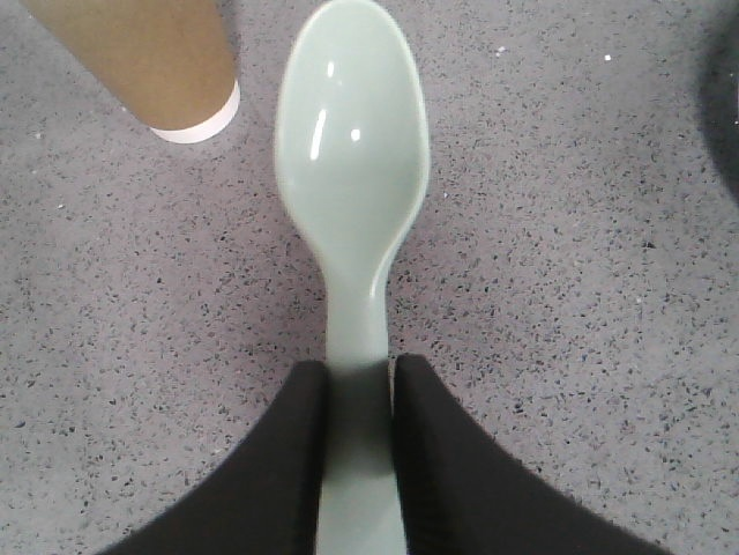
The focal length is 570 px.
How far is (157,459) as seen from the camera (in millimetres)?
267

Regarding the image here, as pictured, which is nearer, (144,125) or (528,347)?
(528,347)

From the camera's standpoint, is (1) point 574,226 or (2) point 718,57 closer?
(1) point 574,226

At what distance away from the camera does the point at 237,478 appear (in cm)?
7.4

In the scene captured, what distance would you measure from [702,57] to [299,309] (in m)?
0.26

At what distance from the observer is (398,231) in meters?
0.12

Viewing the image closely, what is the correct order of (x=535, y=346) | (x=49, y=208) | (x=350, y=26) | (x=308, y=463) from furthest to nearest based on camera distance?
1. (x=49, y=208)
2. (x=535, y=346)
3. (x=350, y=26)
4. (x=308, y=463)

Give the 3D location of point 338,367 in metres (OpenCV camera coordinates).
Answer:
(-0.003, 0.022, 0.111)

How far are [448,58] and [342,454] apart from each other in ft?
0.91

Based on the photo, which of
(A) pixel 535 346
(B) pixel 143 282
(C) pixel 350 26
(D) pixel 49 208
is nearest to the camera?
(C) pixel 350 26

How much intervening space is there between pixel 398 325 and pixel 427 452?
0.636 ft

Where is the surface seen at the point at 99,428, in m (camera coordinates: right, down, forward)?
(-0.122, 0.083, 0.275)

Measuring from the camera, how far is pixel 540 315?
27.0 centimetres

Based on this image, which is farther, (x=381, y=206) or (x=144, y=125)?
(x=144, y=125)

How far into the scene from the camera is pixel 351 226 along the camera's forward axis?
12.1 centimetres

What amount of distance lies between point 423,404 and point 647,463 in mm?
195

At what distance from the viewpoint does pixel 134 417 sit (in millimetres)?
275

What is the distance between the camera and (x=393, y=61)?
4.72 inches

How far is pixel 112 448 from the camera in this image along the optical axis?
0.890 feet

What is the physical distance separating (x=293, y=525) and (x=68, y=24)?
9.17 inches

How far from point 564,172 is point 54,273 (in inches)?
10.85

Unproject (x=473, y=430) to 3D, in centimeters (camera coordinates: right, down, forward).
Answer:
(1.8, 2.7, 8.8)

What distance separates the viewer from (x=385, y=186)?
0.12m
